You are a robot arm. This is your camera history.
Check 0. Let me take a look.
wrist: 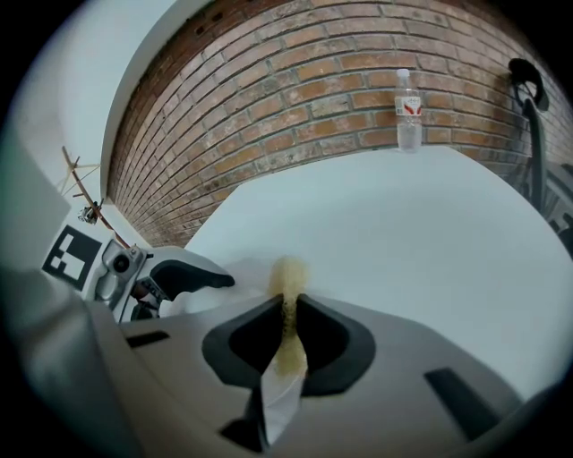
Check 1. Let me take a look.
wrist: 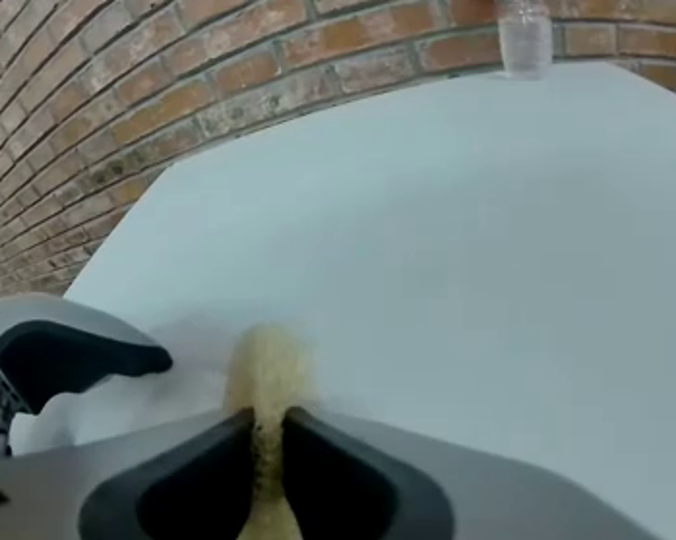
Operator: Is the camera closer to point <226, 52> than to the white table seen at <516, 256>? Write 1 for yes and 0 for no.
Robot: 0
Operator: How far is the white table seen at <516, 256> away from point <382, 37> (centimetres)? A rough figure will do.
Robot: The white table seen at <516, 256> and point <382, 37> sit about 38 cm from each other.
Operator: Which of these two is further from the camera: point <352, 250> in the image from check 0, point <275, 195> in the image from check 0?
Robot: Between point <352, 250> in the image from check 0 and point <275, 195> in the image from check 0, the one lying at greater depth is point <275, 195> in the image from check 0.
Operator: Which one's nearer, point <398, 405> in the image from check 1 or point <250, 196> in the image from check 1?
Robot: Between point <250, 196> in the image from check 1 and point <398, 405> in the image from check 1, the nearer to the camera turns out to be point <398, 405> in the image from check 1.
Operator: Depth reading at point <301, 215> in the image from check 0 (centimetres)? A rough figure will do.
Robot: From the lens, point <301, 215> in the image from check 0 is about 23 cm away.
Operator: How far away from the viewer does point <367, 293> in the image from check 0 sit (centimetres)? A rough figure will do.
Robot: From the lens, point <367, 293> in the image from check 0 is about 11 cm away.
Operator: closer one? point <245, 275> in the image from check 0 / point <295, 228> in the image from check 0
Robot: Measured from the camera, the closer of point <245, 275> in the image from check 0 and point <295, 228> in the image from check 0 is point <245, 275> in the image from check 0.
